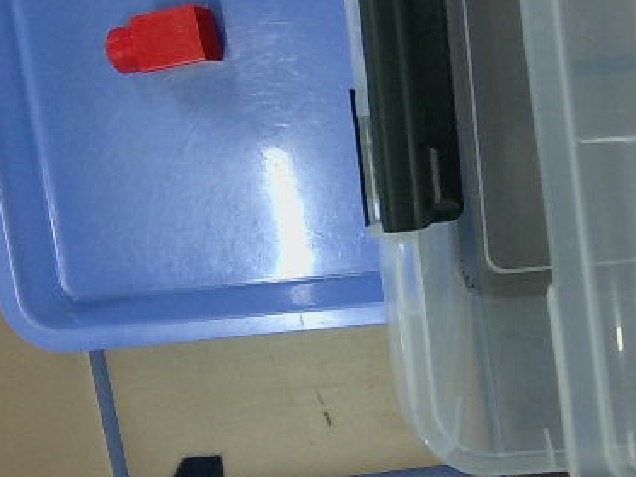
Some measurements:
the spot at column 217, row 62 z distance from camera: 46.7 cm
the spot at column 316, row 147 compared to the spot at column 408, row 258, nearer: the spot at column 408, row 258
camera depth of the spot at column 138, row 205: 49.4 cm
the spot at column 261, row 201 distance from viewpoint: 48.1 cm
the spot at column 169, row 375 depth estimate: 51.7 cm
the spot at column 123, row 263 camera depth: 50.3 cm
